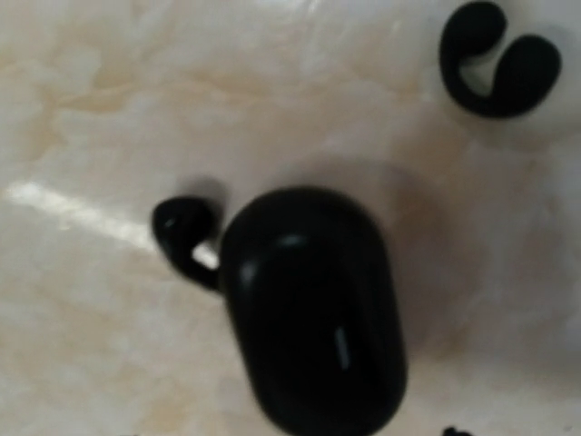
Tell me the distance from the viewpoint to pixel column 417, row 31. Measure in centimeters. Approx. 9.9 cm
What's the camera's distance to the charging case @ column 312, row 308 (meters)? Approx. 0.097 m
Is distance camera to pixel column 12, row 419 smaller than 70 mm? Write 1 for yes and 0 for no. 0
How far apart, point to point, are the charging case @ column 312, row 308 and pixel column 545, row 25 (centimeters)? Approx. 8.3 cm
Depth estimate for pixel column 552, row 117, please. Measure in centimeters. Approx. 9.9 cm
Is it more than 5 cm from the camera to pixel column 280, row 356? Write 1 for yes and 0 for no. 1
